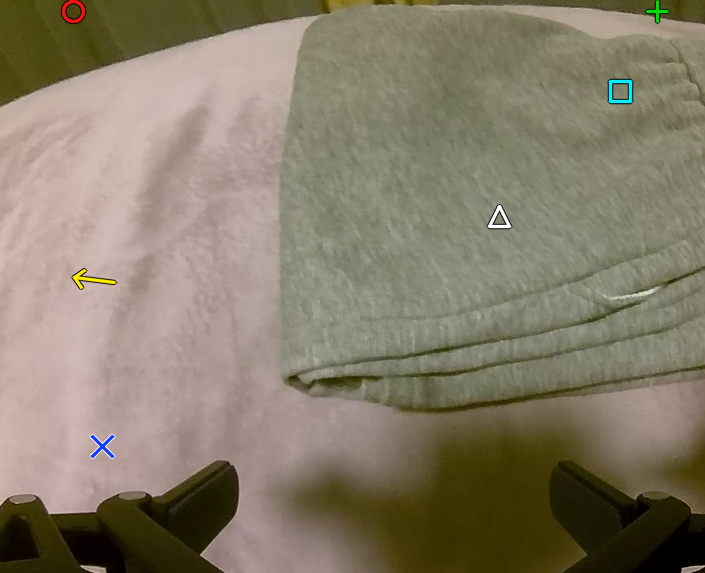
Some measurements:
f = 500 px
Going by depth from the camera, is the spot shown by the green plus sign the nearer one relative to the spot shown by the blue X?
Nope
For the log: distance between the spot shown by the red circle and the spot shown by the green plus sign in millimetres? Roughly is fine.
1567 millimetres
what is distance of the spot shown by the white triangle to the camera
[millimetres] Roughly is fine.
278 millimetres
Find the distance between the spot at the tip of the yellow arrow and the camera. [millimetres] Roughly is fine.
351 millimetres
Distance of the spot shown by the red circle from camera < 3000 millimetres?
Yep
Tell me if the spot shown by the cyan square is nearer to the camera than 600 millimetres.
Yep
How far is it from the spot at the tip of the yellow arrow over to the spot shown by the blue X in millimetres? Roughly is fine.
141 millimetres
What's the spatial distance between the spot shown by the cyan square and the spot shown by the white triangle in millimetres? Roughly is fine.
135 millimetres
